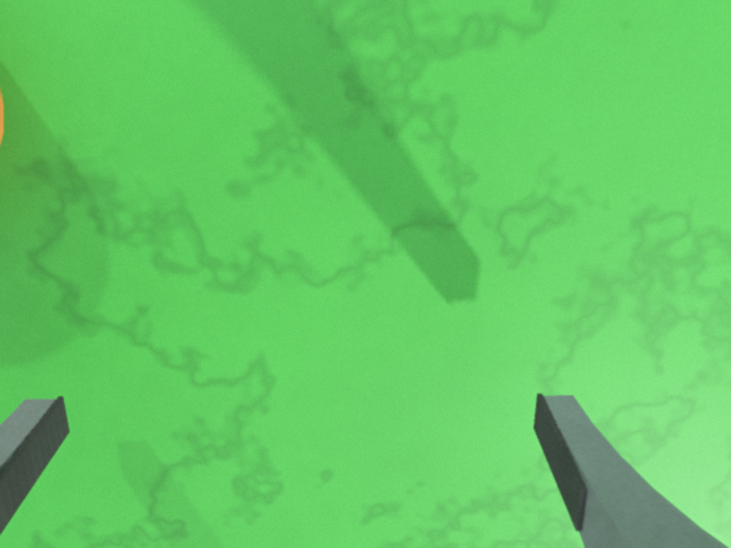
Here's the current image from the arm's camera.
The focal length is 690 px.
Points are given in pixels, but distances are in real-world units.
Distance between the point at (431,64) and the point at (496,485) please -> Somewhere around 85 mm.
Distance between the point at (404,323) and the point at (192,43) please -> Somewhere around 60 mm.
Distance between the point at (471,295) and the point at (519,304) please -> Somewhere around 9 mm.
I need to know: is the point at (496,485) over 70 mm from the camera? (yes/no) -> yes
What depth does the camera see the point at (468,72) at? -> Depth: 110 mm.
